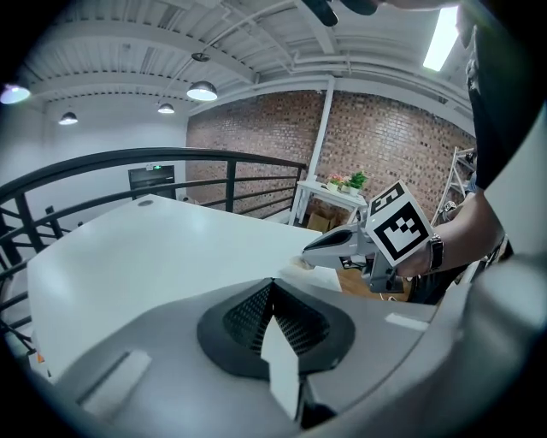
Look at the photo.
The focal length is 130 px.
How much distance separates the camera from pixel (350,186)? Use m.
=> about 1.412 metres
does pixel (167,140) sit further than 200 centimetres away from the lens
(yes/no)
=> yes
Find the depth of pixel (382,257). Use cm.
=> about 12.6 centimetres
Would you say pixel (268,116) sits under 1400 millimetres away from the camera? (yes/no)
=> no
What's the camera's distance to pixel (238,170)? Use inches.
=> about 130.7 inches
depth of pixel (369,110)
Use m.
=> about 1.421 metres
